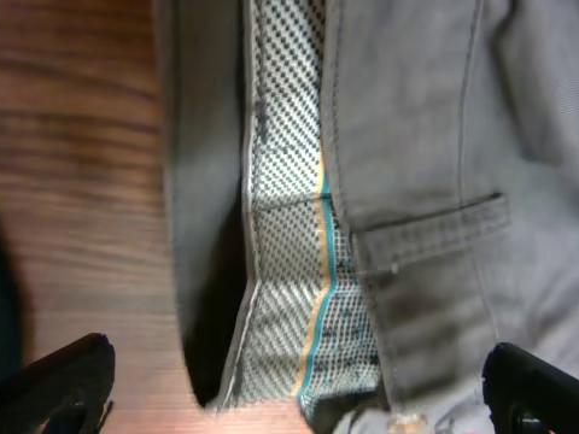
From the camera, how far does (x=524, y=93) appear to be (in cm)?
12.4

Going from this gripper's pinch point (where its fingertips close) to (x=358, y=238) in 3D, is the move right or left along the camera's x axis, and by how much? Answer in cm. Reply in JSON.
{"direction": "right", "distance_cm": 2.1}

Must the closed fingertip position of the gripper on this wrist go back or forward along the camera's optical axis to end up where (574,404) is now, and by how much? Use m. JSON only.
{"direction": "back", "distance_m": 0.031}

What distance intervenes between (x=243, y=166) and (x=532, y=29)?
96 mm

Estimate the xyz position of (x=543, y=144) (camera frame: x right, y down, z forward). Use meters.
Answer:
(0.088, -0.025, 0.133)

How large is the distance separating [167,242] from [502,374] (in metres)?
0.101

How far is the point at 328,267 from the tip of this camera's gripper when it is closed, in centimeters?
4.2

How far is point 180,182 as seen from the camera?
0.384 feet

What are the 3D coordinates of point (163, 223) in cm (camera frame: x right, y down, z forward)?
(-4.0, 0.2, 12.5)

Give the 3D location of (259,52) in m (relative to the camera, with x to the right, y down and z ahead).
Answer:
(-0.008, -0.043, 0.103)

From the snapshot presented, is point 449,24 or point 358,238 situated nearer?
point 449,24

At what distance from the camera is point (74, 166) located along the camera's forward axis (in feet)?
0.371

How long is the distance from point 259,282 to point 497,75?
10.0cm

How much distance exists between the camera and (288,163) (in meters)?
0.117

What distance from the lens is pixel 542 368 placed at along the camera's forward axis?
74 mm

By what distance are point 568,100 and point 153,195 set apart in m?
0.137

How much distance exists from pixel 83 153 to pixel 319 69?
0.070m

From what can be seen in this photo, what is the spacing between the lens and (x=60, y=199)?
117mm

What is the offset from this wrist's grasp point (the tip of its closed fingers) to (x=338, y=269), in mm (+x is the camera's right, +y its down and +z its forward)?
(15, -16, 38)

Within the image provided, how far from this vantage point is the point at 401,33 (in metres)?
0.110

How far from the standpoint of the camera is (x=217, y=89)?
108mm

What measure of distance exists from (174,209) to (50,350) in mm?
74

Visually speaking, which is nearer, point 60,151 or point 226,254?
point 60,151

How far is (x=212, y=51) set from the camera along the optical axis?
0.104 meters
